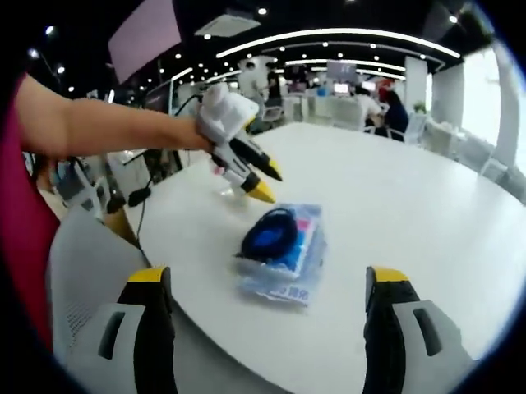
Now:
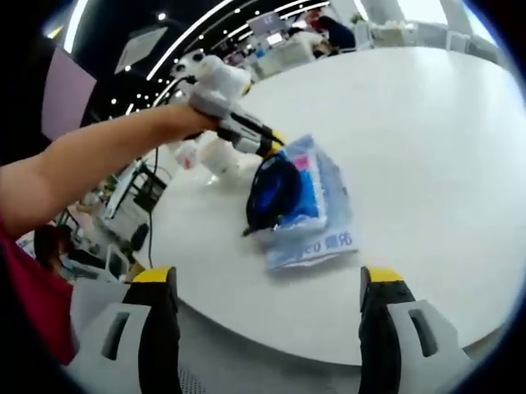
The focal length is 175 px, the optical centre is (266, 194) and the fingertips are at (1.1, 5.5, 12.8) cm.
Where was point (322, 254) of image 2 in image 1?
[283, 296]
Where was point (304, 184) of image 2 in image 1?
[296, 243]
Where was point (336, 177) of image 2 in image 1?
[321, 249]
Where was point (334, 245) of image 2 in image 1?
[295, 294]
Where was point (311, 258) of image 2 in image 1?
[275, 296]
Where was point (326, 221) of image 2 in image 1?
[297, 276]
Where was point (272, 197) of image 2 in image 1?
[270, 241]
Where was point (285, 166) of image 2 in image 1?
[290, 222]
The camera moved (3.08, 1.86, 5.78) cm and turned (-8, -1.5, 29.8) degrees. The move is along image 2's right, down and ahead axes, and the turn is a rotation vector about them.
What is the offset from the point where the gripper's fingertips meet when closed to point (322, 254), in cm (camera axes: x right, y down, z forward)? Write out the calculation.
In image 1: (283, 296)
Lens distortion: too large to triangulate
Estimated depth: about 16.1 cm
Right of the camera: about 5.5 cm
Down from the camera: about 6.0 cm
From the fingertips = (right, down, depth) - fingertips = (5.5, 6.0, 16.1) - (1.1, 5.5, 12.8) = (4.4, 0.5, 3.3) cm
Is that point where the fingertips would close? no
